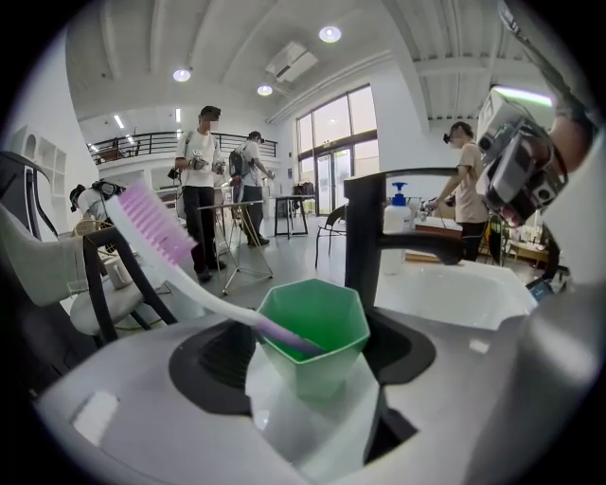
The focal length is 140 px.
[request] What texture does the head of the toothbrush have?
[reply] It is covered in rows of tufted pink-purple bristles.
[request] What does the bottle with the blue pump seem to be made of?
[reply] Plastic
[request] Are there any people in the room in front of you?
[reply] Yes, several people are standing in the room.
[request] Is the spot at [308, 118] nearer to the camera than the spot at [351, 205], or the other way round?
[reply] The spot at [351, 205].
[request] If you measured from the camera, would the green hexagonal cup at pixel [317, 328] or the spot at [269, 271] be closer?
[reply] The green hexagonal cup at pixel [317, 328].
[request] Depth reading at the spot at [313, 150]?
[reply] 16 feet.
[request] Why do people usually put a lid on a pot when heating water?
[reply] A lid keeps the heat in, so the water boils faster.
